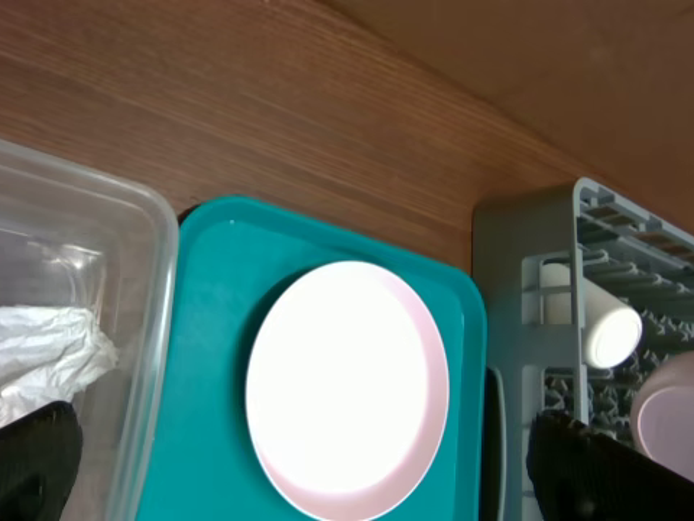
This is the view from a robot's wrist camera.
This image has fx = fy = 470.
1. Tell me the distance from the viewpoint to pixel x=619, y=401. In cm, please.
56.4 centimetres.
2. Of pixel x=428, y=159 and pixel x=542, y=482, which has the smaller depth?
Pixel x=542, y=482 is closest.
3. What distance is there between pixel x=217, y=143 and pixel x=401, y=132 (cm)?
Estimated: 19.1 centimetres.
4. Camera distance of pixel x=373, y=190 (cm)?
The depth is 42.2 centimetres.
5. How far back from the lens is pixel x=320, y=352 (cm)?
It's roughly 35.6 centimetres from the lens.
